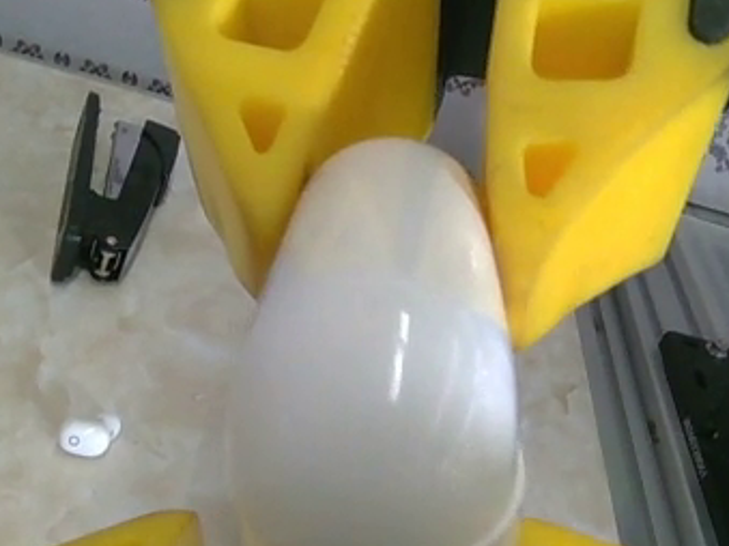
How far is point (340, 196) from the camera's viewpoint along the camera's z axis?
0.080m

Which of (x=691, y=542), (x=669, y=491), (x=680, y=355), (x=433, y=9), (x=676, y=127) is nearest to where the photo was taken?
(x=676, y=127)

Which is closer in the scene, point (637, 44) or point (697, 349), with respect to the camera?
point (637, 44)

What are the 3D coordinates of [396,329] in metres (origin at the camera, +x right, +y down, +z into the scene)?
(0.003, 0.005, 0.068)

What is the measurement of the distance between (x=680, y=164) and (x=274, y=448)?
5.3cm

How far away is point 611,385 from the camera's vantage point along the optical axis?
19.83 inches

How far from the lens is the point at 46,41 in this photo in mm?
700

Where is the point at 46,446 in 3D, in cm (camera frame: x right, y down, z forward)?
(-13.4, 7.3, 35.3)

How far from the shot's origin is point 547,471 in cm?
42.5

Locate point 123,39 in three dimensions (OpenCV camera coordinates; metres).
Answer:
(-0.201, -0.194, 0.692)

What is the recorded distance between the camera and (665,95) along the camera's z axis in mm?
84

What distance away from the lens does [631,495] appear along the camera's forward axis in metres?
0.430

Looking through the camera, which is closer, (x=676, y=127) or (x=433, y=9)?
(x=676, y=127)

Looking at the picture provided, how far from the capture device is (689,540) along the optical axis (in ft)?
1.358

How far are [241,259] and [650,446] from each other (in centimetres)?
42.1

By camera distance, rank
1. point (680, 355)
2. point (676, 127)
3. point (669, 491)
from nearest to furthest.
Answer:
1. point (676, 127)
2. point (669, 491)
3. point (680, 355)

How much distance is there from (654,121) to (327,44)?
35mm

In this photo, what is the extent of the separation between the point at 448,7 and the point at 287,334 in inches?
3.64

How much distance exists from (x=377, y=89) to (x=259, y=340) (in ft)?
0.137

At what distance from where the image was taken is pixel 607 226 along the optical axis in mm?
87

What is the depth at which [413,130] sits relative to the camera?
12.0 centimetres

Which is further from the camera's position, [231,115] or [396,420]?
[231,115]
